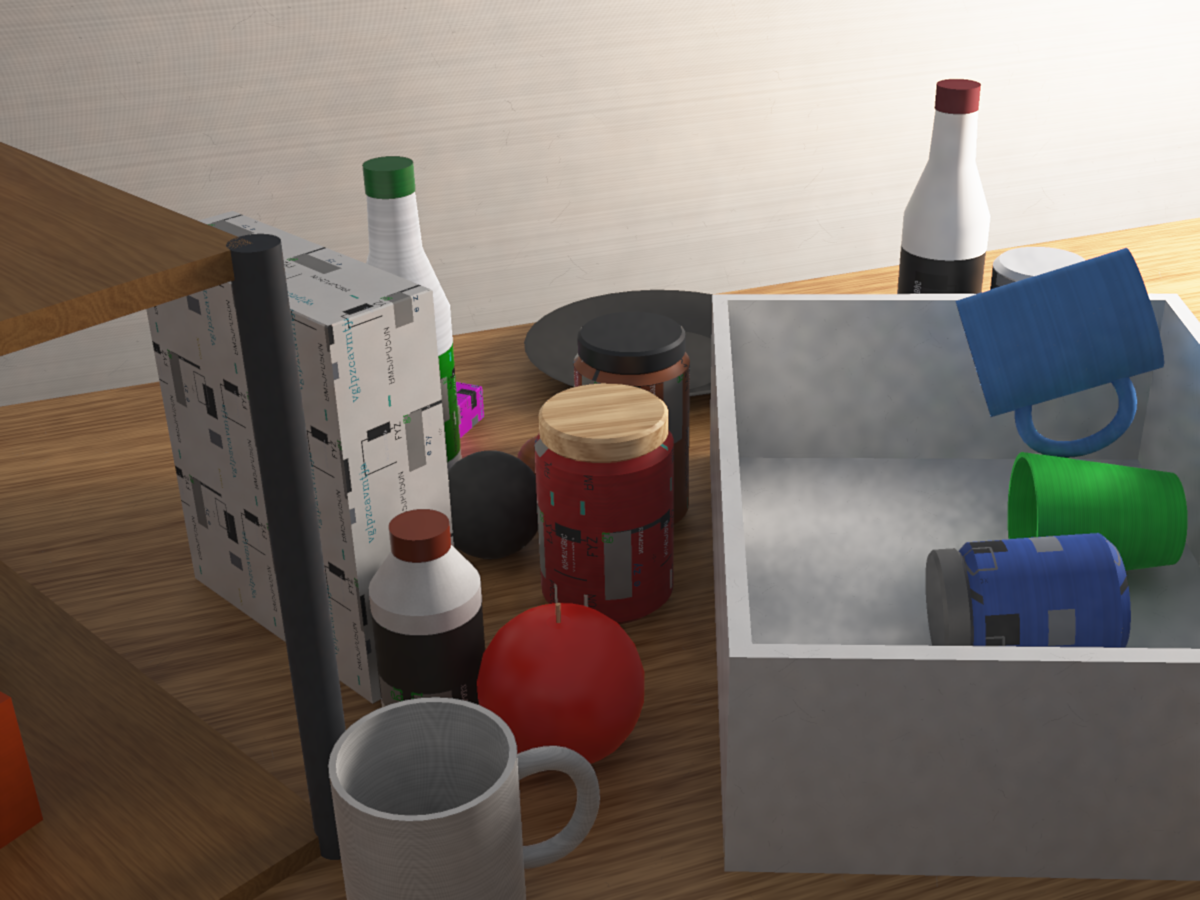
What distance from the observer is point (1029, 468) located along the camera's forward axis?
87.0cm

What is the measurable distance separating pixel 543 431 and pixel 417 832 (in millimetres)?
282

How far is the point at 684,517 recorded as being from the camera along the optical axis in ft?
3.088

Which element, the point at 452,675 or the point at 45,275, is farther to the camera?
the point at 452,675

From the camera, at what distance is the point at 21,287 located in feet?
1.668

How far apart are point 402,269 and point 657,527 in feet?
0.723

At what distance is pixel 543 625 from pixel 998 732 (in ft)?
0.715

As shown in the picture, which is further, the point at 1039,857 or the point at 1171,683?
the point at 1039,857

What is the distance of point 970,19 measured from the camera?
54.94 inches

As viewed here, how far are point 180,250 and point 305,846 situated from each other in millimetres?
288

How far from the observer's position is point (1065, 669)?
1.973 feet

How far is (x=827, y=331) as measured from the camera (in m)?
0.957

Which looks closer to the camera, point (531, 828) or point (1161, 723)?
point (1161, 723)

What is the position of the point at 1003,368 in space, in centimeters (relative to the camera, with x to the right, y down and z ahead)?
(23.1, -4.7, 83.3)

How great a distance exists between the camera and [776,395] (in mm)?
981

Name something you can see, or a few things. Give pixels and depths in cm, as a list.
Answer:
- cup (1100, 506): 81.7 cm
- jar (606, 500): 79.0 cm

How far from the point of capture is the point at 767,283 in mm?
1450

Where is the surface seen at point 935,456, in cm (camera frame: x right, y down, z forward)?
(23.0, 0.4, 99.7)
